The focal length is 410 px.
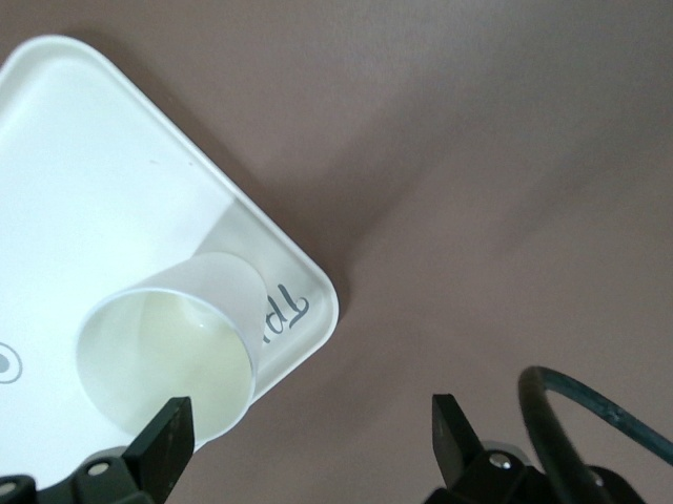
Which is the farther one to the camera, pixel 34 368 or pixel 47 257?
pixel 34 368

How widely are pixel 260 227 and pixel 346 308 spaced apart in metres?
0.071

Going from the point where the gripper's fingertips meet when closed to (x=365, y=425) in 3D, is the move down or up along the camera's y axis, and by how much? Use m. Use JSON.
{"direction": "down", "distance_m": 0.056}

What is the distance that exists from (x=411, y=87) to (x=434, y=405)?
0.156 meters

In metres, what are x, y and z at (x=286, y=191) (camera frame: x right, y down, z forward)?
(-0.029, -0.035, 0.229)

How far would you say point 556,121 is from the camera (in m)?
0.214

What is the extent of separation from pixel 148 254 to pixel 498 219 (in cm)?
20.4

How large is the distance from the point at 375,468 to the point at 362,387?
0.220 feet

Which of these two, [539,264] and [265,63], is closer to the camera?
[265,63]

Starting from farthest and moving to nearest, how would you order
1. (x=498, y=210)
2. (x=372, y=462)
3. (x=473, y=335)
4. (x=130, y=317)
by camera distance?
(x=372, y=462)
(x=473, y=335)
(x=498, y=210)
(x=130, y=317)

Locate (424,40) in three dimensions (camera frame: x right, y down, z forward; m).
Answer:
(0.043, -0.108, 0.204)

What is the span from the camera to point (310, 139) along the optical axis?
0.722 feet

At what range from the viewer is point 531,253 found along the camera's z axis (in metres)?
0.235

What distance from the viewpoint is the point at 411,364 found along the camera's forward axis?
0.847ft

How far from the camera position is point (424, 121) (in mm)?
216

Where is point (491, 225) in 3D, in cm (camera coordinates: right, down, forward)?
(8.7, -1.6, 23.1)

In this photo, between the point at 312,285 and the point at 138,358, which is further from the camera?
the point at 312,285

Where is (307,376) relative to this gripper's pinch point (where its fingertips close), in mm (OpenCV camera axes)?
(-9, 20, 99)

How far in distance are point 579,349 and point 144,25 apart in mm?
309

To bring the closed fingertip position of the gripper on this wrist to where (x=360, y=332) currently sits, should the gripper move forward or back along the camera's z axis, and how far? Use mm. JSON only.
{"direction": "forward", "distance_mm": 89}

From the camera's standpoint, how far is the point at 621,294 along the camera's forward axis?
9.47 inches

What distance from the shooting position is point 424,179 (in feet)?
0.736

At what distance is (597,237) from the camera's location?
231 millimetres

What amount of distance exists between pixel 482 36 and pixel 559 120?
0.060 m

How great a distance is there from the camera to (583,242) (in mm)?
232

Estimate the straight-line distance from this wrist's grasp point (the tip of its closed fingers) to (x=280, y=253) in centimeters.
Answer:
9.7

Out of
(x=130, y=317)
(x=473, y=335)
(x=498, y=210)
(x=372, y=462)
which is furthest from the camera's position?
(x=372, y=462)
